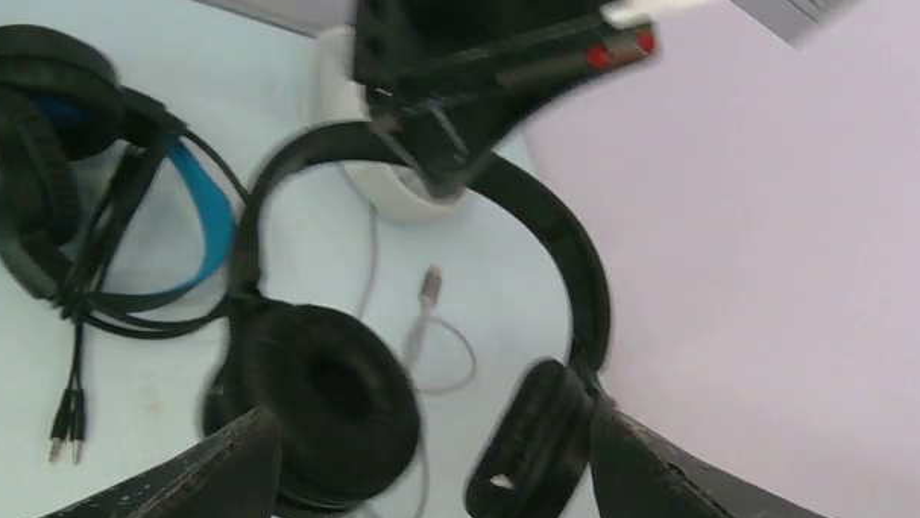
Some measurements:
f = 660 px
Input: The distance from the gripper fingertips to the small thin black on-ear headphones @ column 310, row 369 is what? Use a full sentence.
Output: From the fingertips, the distance to the small thin black on-ear headphones @ column 310, row 369 comes to 62mm.
